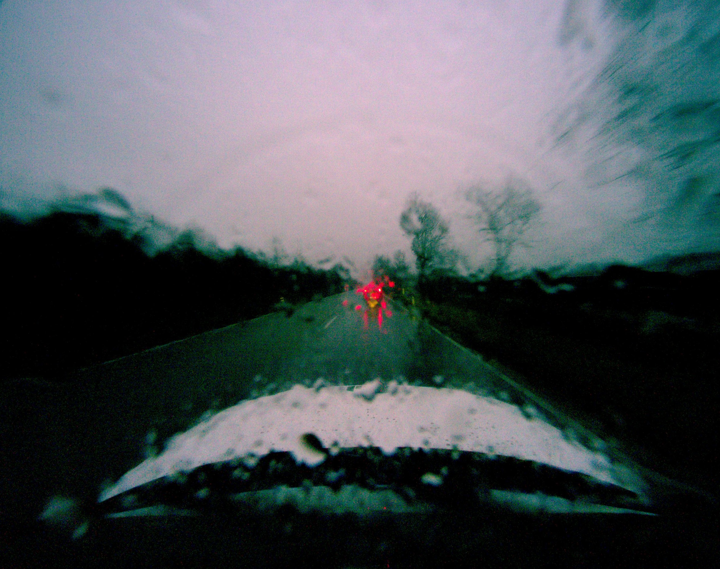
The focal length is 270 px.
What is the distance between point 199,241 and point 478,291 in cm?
1991

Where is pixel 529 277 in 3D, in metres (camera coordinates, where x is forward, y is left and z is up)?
(11.09, -6.76, 0.22)

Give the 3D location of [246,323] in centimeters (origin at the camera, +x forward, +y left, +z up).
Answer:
(1136, 500, -170)

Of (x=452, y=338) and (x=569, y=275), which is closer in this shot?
(x=452, y=338)

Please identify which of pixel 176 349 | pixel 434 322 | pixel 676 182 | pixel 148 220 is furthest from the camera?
pixel 148 220

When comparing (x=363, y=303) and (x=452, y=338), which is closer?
(x=452, y=338)

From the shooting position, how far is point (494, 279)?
14.4 meters

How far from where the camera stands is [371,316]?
21273 millimetres

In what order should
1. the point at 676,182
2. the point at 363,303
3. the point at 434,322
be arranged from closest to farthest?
the point at 676,182
the point at 434,322
the point at 363,303

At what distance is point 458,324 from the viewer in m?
10.1

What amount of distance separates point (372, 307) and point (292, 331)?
12.6 meters

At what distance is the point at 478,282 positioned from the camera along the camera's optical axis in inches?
677

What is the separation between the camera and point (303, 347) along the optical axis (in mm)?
6760

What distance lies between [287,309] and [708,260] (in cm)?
1724

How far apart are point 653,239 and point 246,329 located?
1189cm

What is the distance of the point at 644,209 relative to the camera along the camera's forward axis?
19.0ft

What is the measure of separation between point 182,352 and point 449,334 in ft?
23.8

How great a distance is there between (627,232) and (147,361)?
10808mm

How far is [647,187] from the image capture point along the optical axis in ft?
19.9

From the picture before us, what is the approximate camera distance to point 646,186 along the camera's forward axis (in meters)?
6.12

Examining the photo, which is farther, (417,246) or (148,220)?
(417,246)

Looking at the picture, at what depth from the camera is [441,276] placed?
89.1ft

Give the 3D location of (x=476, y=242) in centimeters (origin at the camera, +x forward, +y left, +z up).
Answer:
(1611, -667, 235)
